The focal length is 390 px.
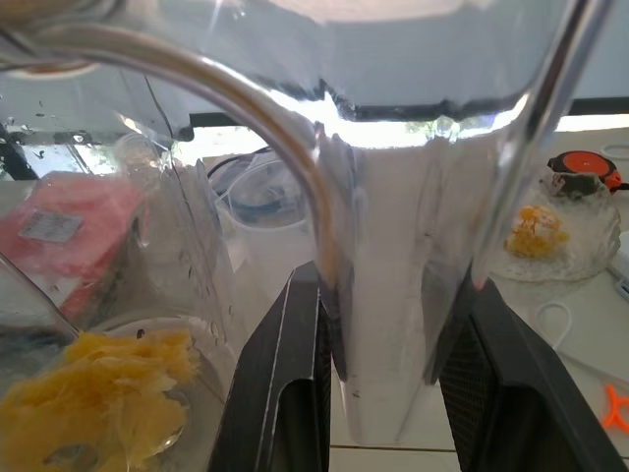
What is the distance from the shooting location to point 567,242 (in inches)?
14.08

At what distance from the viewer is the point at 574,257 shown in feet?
1.161

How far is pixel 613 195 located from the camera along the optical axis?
379mm

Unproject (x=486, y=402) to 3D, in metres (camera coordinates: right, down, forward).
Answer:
(0.028, 0.026, 0.061)

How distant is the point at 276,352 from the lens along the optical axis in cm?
6.3

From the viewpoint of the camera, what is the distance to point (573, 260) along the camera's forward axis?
1.159ft

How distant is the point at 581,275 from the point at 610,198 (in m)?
0.091

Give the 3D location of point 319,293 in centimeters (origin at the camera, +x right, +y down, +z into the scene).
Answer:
(0.2, 1.1, 7.4)

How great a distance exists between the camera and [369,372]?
8.1 centimetres

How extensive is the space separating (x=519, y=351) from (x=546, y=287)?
337 millimetres

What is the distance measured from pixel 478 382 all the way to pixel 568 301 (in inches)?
13.39

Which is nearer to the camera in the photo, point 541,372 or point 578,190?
point 541,372

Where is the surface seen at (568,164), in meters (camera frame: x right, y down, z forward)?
(0.263, -0.073, 0.391)

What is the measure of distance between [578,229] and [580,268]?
1.48 inches

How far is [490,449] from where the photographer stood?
64mm

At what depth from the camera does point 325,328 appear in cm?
7.5

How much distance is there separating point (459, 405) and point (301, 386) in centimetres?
3.1

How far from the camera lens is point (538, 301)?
34.1 centimetres

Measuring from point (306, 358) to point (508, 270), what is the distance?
0.348 meters
